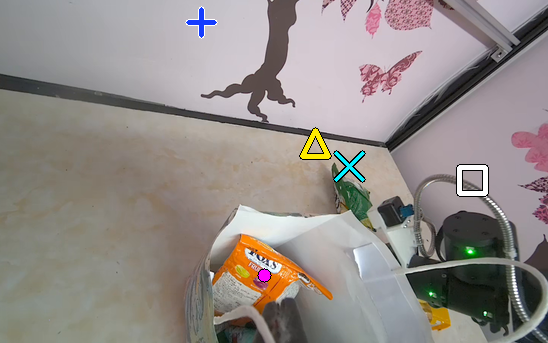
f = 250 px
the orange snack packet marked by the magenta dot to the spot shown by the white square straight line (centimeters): 77.3
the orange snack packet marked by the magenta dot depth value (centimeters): 28.8
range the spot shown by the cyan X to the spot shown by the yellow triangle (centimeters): 12.3
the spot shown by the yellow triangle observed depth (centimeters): 73.7
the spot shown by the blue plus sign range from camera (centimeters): 46.0
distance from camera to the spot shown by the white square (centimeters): 75.6
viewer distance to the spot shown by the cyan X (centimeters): 75.9
